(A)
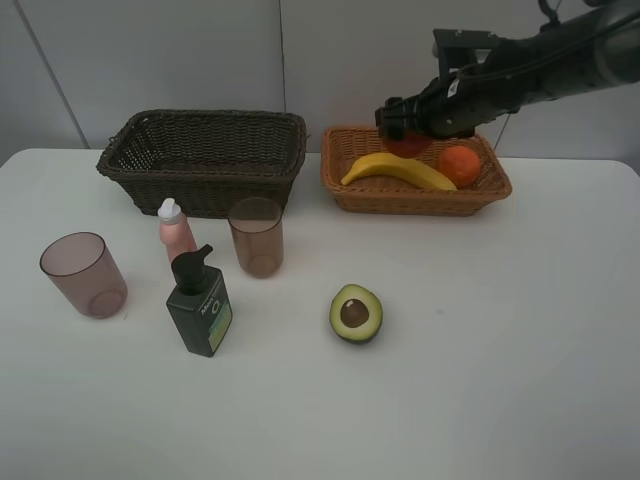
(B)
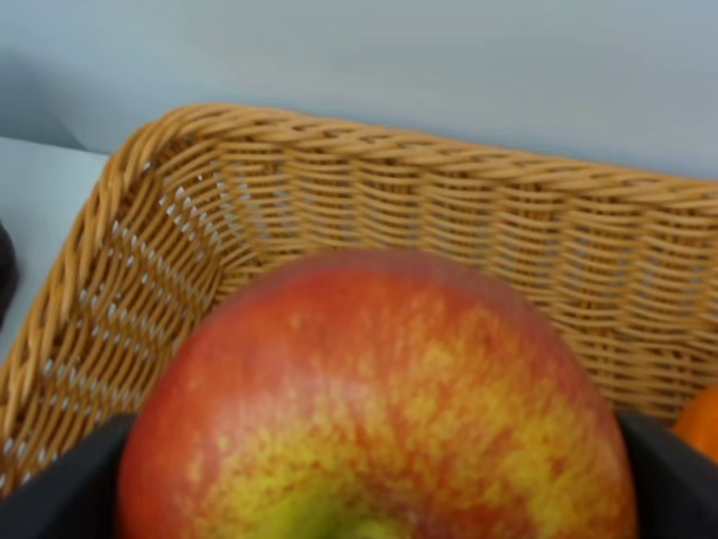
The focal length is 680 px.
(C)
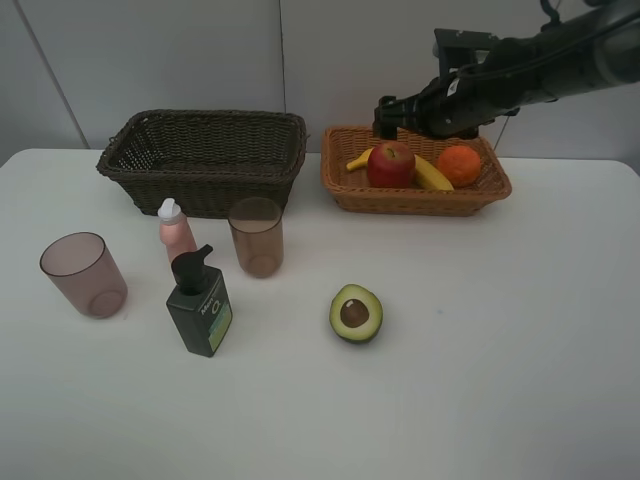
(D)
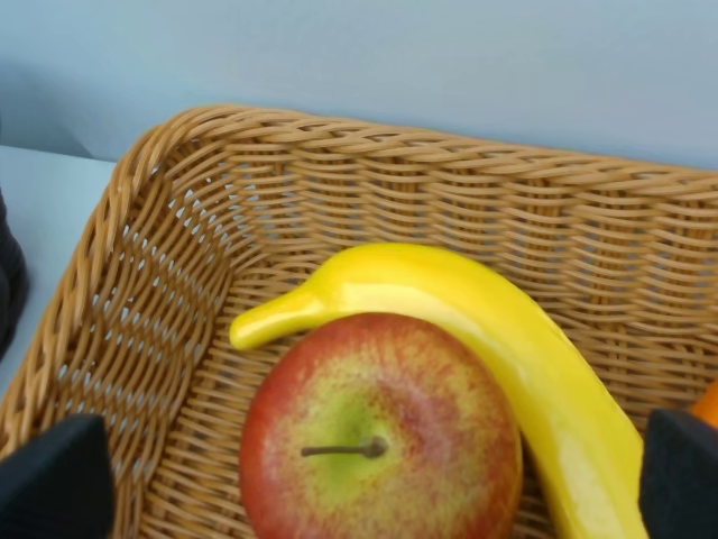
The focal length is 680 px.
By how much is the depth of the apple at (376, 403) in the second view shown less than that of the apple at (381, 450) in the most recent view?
92 mm

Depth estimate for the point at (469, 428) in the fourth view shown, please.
roughly 170 mm

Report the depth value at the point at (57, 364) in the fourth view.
roughly 208 mm

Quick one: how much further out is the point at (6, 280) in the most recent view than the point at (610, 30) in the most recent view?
roughly 61 mm

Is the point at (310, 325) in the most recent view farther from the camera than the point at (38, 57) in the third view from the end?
nope

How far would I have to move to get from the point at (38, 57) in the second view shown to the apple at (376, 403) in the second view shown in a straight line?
roughly 274 mm

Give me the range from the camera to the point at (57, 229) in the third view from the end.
roughly 314 mm

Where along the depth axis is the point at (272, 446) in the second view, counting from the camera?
roughly 76 mm

